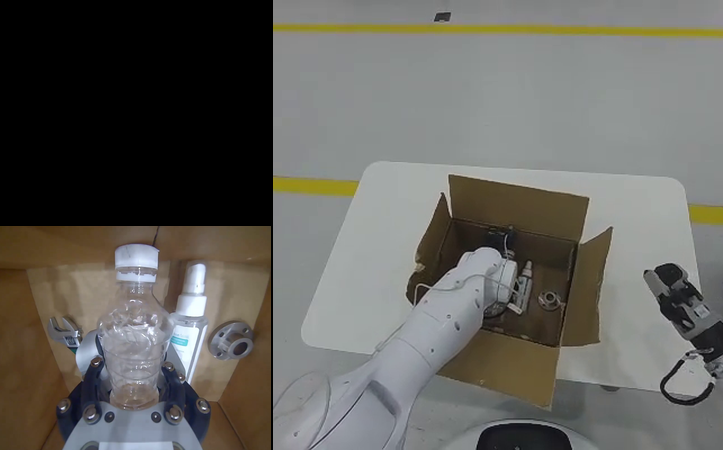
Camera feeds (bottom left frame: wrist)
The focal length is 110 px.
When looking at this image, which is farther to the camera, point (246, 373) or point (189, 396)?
point (246, 373)

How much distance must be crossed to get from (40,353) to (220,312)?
29.1 cm

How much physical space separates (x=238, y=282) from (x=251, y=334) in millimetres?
78

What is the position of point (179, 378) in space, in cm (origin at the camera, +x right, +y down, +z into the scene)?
(3.5, 3.2, 8.5)

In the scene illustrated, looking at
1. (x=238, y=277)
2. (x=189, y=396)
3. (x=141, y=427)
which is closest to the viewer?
(x=141, y=427)

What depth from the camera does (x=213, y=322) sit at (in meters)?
0.151

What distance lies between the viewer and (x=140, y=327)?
7.7 centimetres

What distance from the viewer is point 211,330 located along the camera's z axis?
15.5 centimetres

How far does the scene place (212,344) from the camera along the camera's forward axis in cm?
16.1

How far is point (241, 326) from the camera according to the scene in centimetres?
14.6

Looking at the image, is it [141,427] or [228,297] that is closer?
[141,427]

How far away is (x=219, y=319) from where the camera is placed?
0.487ft

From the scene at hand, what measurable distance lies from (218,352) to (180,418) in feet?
0.508

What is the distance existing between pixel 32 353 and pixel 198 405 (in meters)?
0.235

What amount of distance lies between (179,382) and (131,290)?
0.080 meters

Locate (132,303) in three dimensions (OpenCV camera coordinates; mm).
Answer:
(-2, -26, 83)

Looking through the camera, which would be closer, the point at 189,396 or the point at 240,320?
the point at 189,396

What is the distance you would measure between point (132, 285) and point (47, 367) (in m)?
0.222

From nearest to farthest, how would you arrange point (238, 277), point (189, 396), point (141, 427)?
1. point (141, 427)
2. point (189, 396)
3. point (238, 277)

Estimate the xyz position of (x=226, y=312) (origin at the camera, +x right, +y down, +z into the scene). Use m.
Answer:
(0.123, -0.035, 0.143)

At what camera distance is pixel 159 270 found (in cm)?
13.1

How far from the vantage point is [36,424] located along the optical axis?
0.171m

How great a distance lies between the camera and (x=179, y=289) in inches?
5.49
